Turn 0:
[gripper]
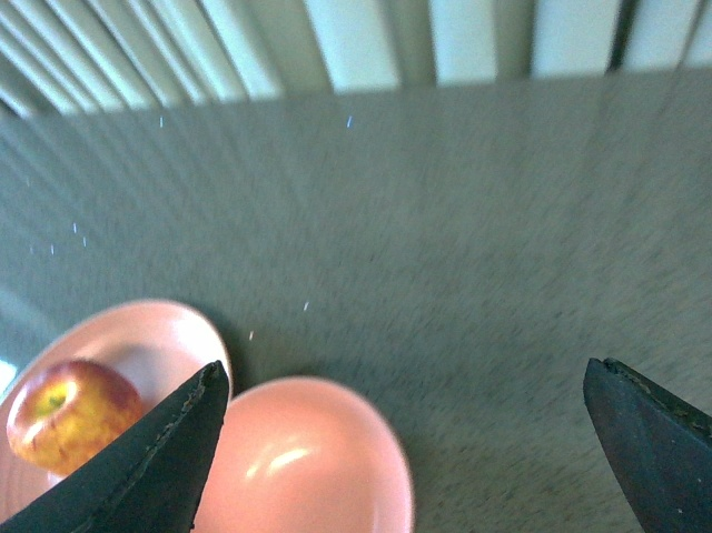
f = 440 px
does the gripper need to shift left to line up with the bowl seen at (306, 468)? Yes
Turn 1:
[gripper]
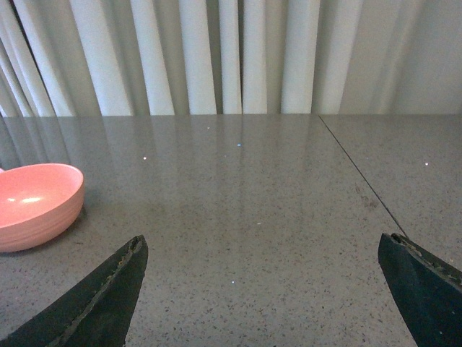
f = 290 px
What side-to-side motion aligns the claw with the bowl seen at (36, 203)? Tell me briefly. 275 millimetres left, roughly.
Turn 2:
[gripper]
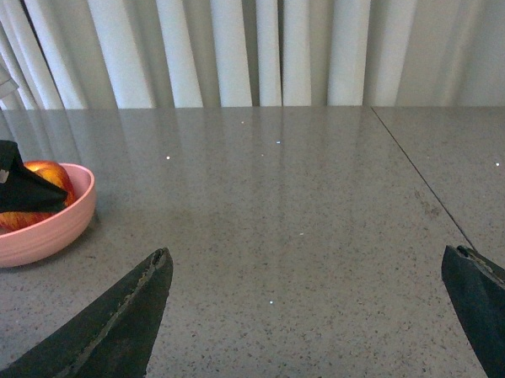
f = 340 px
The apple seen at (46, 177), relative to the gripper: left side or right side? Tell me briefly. Left for the apple seen at (46, 177).
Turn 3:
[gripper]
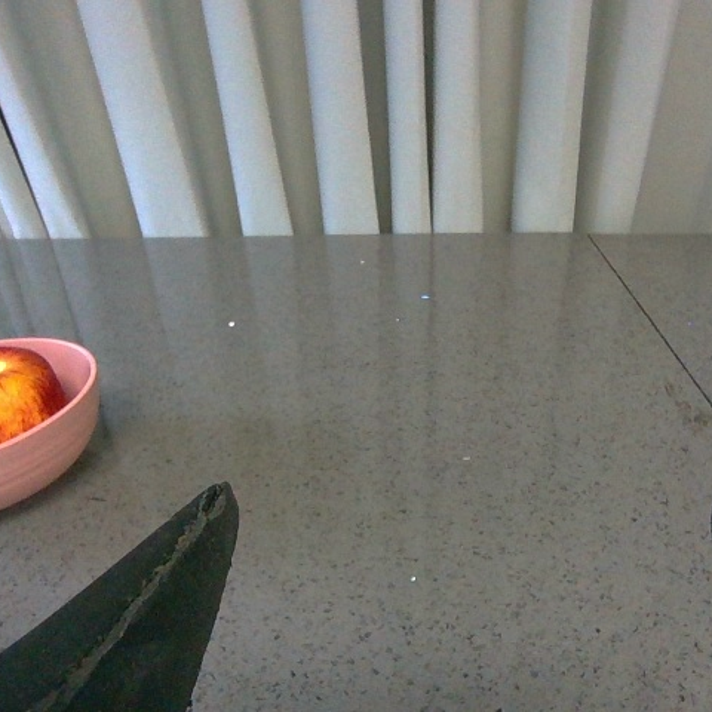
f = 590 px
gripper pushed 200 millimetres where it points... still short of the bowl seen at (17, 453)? No
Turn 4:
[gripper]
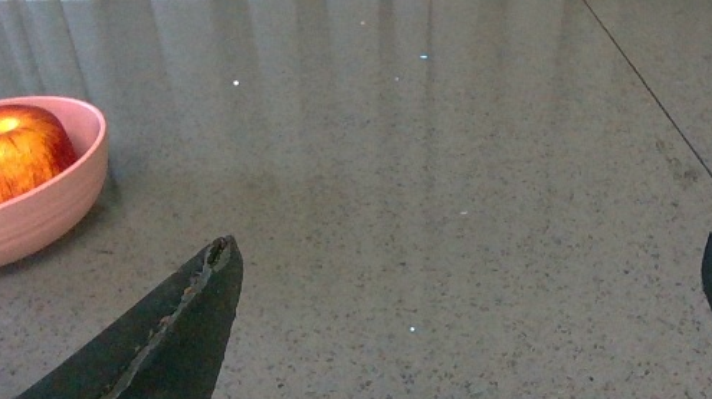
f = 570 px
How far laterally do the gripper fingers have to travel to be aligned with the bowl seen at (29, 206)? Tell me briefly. Should be 206 millimetres left.
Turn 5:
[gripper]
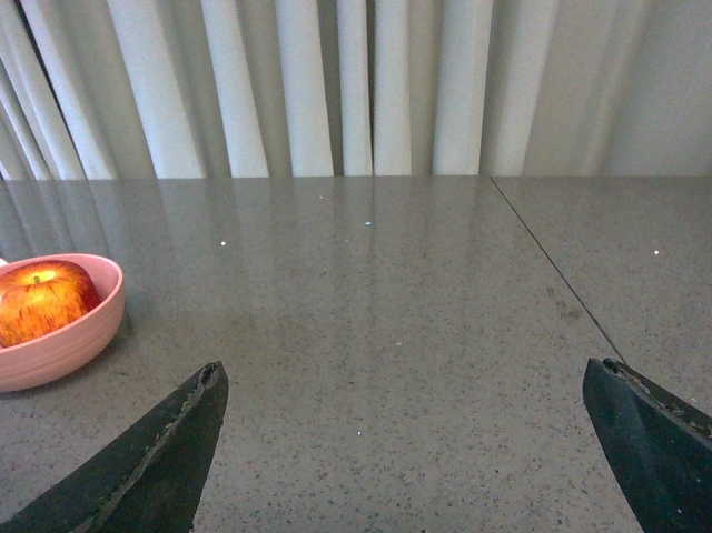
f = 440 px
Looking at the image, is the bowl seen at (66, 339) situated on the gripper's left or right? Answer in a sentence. For the bowl seen at (66, 339), it's left.
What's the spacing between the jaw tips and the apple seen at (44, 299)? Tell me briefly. About 326 millimetres from the apple seen at (44, 299).
